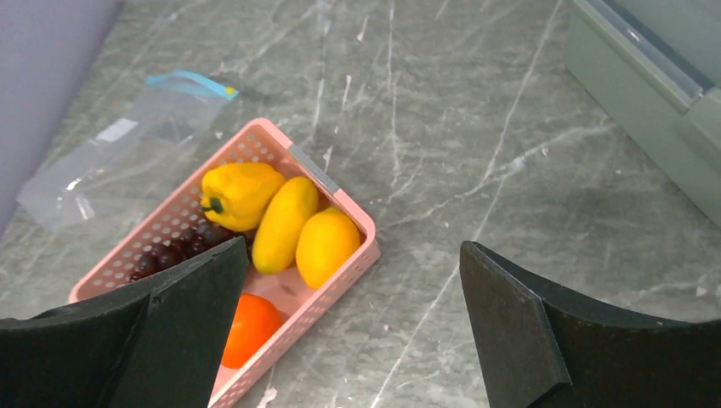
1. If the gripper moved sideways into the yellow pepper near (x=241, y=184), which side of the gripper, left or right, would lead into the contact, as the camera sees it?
left
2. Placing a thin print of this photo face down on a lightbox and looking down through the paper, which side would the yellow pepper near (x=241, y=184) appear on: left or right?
right
